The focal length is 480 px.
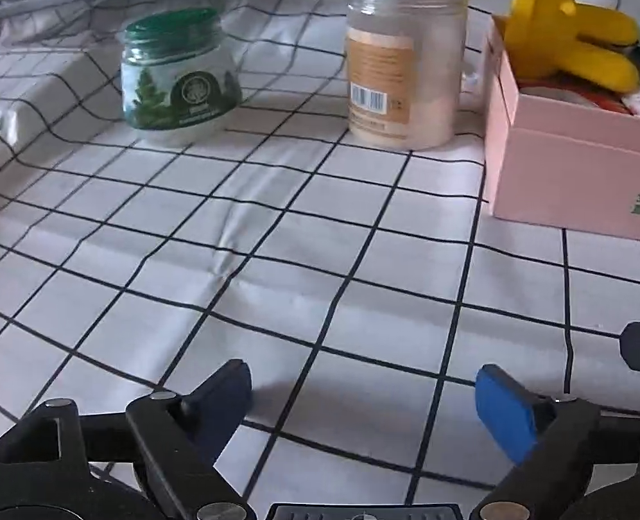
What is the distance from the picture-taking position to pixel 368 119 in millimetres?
262

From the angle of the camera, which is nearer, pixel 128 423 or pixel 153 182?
pixel 128 423

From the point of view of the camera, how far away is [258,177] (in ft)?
0.81

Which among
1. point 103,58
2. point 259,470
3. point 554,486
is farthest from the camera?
point 103,58

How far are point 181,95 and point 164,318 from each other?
15.0cm

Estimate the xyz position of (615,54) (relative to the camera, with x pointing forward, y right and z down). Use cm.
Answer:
(24.3, 18.3, -13.2)

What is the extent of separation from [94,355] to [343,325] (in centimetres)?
9.1

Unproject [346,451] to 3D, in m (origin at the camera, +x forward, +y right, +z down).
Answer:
(0.131, 0.007, 0.055)

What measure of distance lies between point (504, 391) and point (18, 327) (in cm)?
18.1

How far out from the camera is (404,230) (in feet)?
0.68

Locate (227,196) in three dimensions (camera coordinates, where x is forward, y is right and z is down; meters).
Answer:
(0.233, -0.046, -0.031)

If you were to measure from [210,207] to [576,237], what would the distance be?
0.17 meters

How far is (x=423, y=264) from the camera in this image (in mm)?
190

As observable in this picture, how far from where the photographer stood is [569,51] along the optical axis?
0.25 meters

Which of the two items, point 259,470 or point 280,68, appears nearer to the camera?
point 259,470

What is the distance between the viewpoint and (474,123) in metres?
0.28

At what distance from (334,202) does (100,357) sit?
0.12m

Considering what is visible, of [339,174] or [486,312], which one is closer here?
[486,312]

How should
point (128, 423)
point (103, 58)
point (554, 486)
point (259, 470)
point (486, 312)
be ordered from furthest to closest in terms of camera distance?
point (103, 58)
point (486, 312)
point (259, 470)
point (128, 423)
point (554, 486)

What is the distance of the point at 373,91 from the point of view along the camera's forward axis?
0.826 ft

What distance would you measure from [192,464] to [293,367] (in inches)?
3.20

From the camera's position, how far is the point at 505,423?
11.0 cm

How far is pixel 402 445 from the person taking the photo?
0.13m
